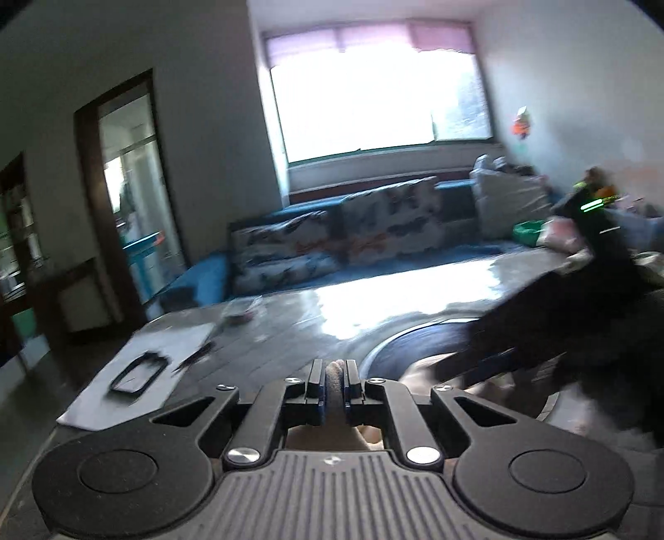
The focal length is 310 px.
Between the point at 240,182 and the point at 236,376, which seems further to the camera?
the point at 240,182

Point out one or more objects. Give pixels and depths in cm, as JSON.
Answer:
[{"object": "white sheet", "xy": [137, 374], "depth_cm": 40.6}]

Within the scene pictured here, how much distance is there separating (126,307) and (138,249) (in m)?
0.83

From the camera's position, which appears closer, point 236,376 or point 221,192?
point 236,376

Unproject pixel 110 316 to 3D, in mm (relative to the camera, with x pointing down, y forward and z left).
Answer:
(210, 2188, 1965)

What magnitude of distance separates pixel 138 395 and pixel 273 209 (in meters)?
1.78

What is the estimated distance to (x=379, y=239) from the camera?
1.79 m

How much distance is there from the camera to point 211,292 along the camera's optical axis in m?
1.44

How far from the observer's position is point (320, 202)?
2.01 meters

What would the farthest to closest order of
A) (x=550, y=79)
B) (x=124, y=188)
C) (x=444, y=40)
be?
(x=124, y=188) > (x=444, y=40) > (x=550, y=79)

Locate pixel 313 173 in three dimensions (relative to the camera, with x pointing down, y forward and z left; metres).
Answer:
(-0.987, 2.444, 0.184)

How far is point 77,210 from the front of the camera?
185.7cm

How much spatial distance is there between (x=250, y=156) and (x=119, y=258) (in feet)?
4.76

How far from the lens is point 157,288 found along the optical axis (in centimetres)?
315.5

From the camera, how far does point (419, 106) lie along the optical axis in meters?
2.41

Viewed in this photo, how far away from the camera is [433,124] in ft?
8.12

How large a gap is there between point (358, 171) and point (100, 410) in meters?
2.50

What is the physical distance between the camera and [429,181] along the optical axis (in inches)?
70.02
